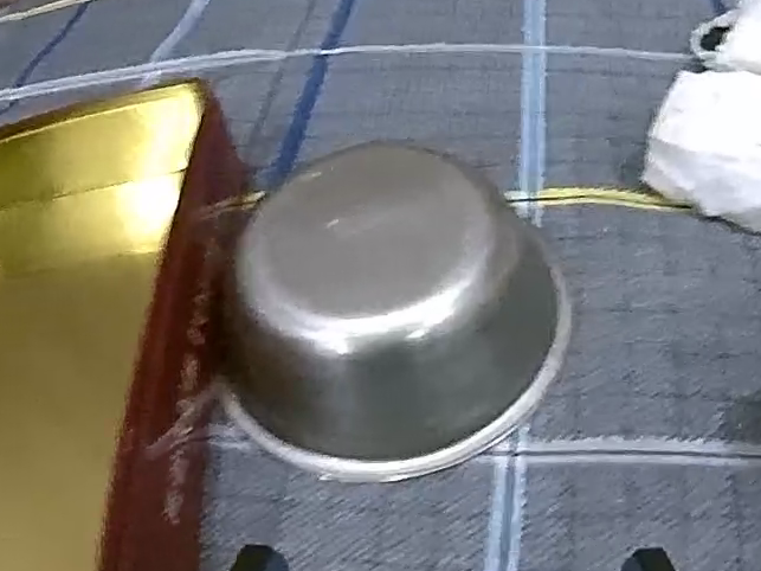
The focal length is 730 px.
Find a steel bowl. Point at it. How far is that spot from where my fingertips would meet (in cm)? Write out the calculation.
Where the fingertips would meet: at (449, 550), depth ≈ 13.1 cm
Steel bowl: at (394, 313), depth ≈ 20.1 cm
Forward = object depth - fingertip depth = 20.1 - 13.1 = 7.0 cm
Right of the fingertips ≈ -1.5 cm
Down from the fingertips ≈ -4.8 cm
Total distance = sqrt(forward^2 + right^2 + down^2) = sqrt(7.0^2 + (-1.5)^2 + (-4.8)^2) = 8.6 cm
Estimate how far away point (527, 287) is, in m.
0.223
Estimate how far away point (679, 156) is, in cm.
25.4
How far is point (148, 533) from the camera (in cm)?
17.2
